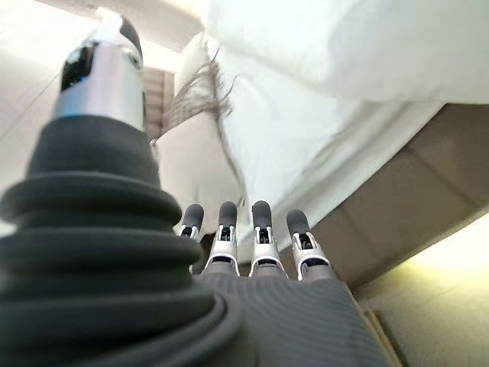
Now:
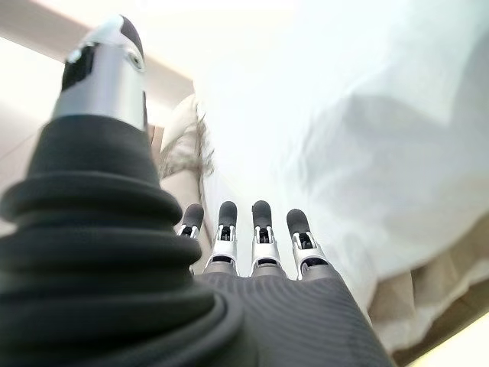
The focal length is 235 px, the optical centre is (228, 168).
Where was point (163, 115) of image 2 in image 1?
[170, 60]
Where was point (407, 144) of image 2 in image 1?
[445, 44]
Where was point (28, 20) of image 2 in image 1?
out of view
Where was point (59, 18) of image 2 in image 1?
out of view
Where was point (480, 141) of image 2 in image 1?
out of view
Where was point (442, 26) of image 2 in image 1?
out of view
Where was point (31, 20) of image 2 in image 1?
out of view
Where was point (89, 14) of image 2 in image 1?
out of view
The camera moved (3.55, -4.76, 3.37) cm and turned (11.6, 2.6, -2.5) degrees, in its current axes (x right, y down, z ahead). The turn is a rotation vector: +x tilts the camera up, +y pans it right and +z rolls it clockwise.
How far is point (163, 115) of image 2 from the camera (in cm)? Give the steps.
Match in image 1: (170, 60)
Lens distortion: small
With the camera's turn undone = (170, 60) rotated by (-11.6, -2.6, 2.5) degrees = (166, 110)
Shift in y = 110 - 115 = -5 px, too small to triangulate
Depth: about 245.6 cm
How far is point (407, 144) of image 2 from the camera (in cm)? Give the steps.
Match in image 1: (445, 44)
Lens distortion: too large to triangulate
Depth: about 29.7 cm
